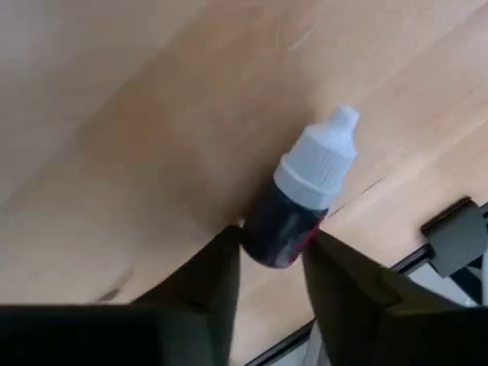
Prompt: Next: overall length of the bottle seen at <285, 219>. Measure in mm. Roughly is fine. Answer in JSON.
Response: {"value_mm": 47}

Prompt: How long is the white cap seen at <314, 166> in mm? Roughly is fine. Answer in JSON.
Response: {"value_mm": 26}

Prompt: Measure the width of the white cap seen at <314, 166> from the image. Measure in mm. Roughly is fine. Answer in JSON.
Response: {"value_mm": 14}

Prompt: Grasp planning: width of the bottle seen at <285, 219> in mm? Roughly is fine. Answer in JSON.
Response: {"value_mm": 17}

